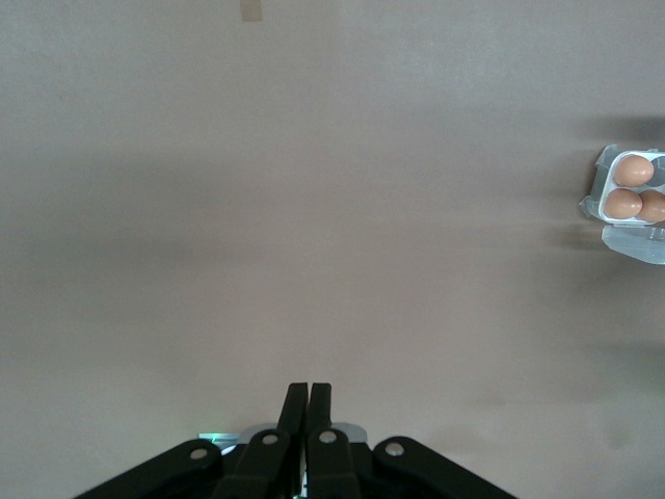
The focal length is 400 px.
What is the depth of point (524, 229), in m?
0.588
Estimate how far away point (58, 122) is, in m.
0.484
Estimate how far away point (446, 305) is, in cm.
62.4
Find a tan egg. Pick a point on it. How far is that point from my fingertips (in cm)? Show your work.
Where the fingertips would meet: at (310, 406), depth ≈ 16.4 cm
Tan egg: at (621, 203), depth ≈ 53.4 cm
Ahead = object depth − fingertip depth = 53.4 − 16.4 = 37.0 cm
Right of the fingertips ≈ 39.3 cm
Down from the fingertips ≈ -13.0 cm
Distance = √(ahead² + right² + down²) = √(37.0² + 39.3² + (-13.0)²) = 55.5 cm
